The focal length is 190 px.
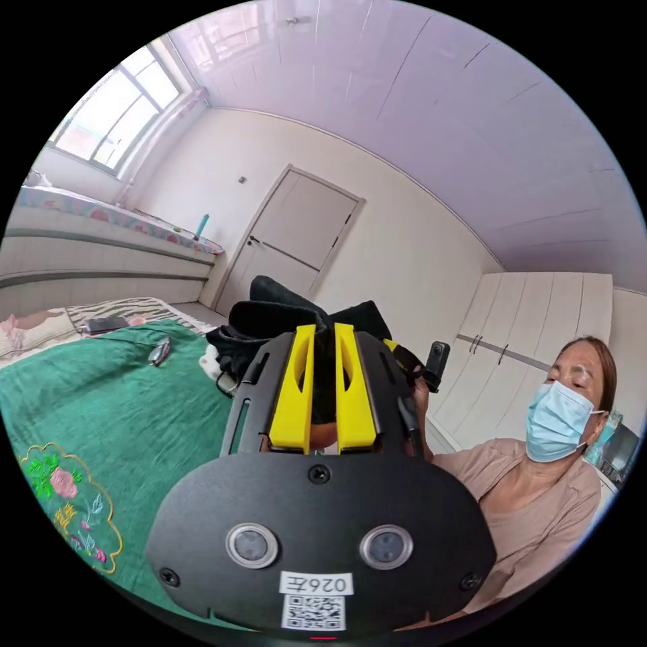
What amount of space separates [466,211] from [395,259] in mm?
1605

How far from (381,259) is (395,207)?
808 millimetres

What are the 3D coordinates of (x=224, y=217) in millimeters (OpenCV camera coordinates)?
(-1321, -1439, 2011)

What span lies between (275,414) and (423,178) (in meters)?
3.32

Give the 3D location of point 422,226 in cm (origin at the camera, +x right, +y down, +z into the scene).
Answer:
(138.7, -144.9, 225.9)

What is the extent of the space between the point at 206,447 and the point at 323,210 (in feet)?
8.18

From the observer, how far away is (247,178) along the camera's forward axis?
1.94 metres

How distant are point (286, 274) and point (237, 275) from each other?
2.027 ft

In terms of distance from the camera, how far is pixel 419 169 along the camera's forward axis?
1.92 meters

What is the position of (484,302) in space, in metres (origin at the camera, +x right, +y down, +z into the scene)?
(2.592, -0.420, 2.427)

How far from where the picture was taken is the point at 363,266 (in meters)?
2.27

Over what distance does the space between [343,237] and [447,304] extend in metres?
1.82

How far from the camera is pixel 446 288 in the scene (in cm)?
245.6

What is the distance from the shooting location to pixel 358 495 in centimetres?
4.0

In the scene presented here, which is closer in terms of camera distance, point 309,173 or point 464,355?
point 309,173

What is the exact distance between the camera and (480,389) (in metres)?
1.90

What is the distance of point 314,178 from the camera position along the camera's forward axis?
2016 millimetres

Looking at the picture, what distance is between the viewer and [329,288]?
7.468 feet

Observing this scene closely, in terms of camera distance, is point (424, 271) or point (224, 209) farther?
point (424, 271)

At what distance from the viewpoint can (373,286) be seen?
2.32 m
